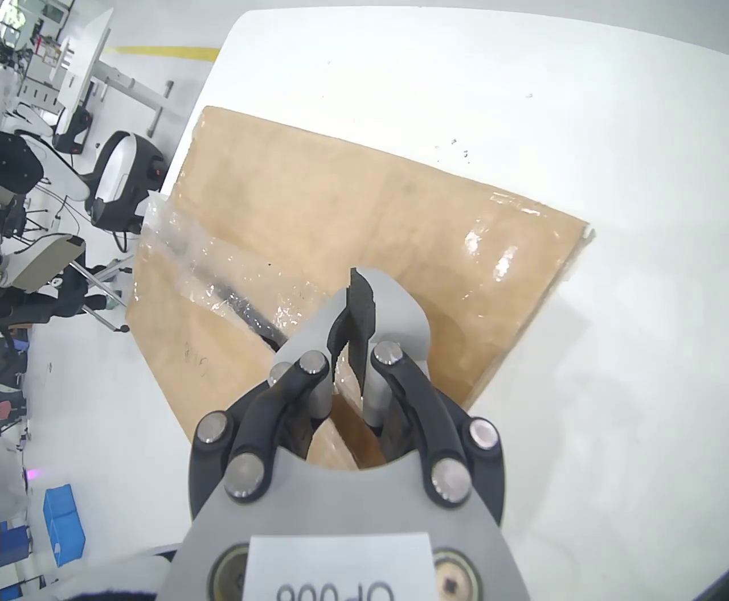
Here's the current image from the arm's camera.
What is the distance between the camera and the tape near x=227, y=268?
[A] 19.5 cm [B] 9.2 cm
[A]
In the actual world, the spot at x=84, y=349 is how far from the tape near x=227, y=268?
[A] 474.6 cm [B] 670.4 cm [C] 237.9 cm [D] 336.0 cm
[D]
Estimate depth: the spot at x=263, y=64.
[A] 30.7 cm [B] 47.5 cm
[B]
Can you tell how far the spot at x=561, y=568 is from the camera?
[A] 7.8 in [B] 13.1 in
[A]
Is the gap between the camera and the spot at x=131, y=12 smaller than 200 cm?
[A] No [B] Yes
[A]
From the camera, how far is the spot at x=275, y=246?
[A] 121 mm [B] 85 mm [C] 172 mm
[C]
